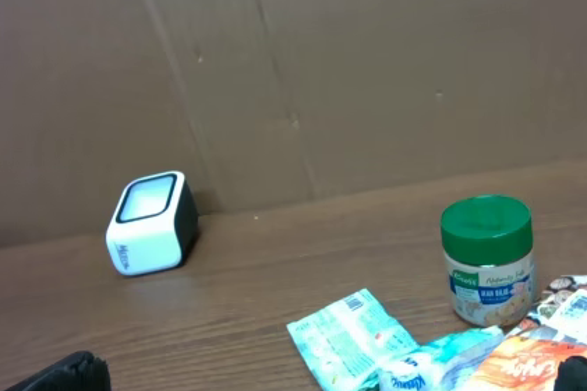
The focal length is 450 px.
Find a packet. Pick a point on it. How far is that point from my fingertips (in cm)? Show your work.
Where the fingertips would meet: pixel (339, 378), depth ~ 9.5 cm
Packet: pixel (349, 337), depth ~ 34.6 cm
Forward = object depth - fingertip depth = 34.6 - 9.5 = 25.1 cm
Right of the fingertips ~ 0.7 cm
Down from the fingertips ~ 6.1 cm
Straight-line distance = sqrt(forward**2 + right**2 + down**2) = sqrt(25.1**2 + 0.7**2 + 6.1**2) = 25.8 cm
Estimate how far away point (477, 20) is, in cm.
52.2
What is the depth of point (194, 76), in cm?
60.2
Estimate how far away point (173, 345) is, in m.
0.420
